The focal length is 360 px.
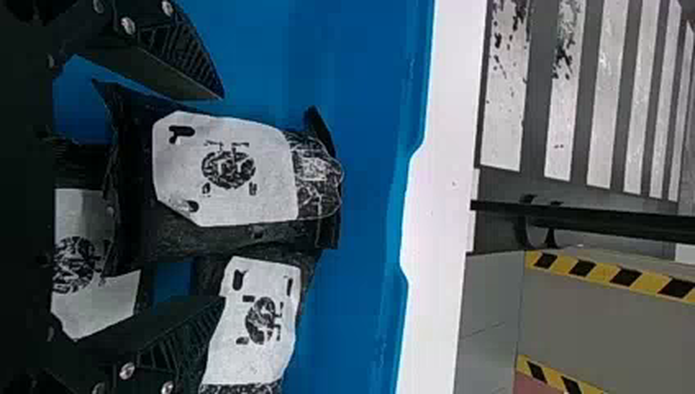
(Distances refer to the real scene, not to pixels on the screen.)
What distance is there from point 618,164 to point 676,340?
2.042m

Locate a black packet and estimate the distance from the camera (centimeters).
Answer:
(227, 168), 16.9 centimeters

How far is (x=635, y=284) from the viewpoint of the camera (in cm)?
170.1

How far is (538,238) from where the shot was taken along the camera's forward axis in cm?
215.3

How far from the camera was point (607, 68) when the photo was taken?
109.91 inches

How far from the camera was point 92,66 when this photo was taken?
0.176 meters

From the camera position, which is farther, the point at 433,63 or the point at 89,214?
the point at 433,63

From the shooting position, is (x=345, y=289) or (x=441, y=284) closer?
(x=345, y=289)

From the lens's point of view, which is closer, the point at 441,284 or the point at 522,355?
the point at 441,284

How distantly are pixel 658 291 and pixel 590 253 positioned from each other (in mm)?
539

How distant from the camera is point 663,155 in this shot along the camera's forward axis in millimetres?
4113

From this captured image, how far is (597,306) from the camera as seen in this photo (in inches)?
71.37

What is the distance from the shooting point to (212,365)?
0.590 ft

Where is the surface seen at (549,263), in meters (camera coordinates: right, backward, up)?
(1.129, -2.021, -0.388)

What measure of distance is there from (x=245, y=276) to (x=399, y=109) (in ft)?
0.448

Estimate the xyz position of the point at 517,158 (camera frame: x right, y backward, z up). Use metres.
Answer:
(0.922, -1.984, 0.208)

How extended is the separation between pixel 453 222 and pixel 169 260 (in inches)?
11.23

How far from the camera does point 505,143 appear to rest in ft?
6.199
